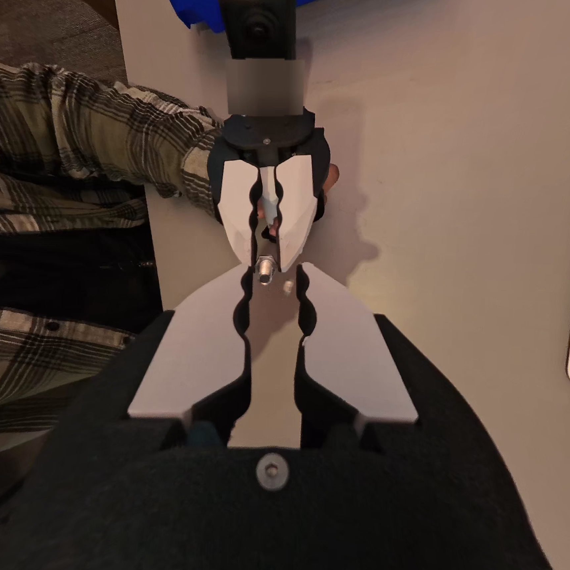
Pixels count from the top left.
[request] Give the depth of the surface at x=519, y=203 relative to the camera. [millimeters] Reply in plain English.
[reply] Along the camera's viewing axis, the surface at x=519, y=203 is 289 mm out.
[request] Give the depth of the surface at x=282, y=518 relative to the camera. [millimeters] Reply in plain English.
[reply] Along the camera's viewing axis, the surface at x=282, y=518 is 43 mm out.
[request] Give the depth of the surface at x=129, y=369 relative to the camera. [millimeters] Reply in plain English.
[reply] Along the camera's viewing axis, the surface at x=129, y=369 is 71 mm out.
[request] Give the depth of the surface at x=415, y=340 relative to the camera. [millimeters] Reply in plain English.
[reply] Along the camera's viewing axis, the surface at x=415, y=340 is 340 mm out.
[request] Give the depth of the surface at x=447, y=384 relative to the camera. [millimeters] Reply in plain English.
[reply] Along the camera's viewing axis, the surface at x=447, y=384 is 72 mm out.
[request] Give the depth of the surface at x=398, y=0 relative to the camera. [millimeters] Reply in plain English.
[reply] Along the camera's viewing axis, the surface at x=398, y=0 is 279 mm out.
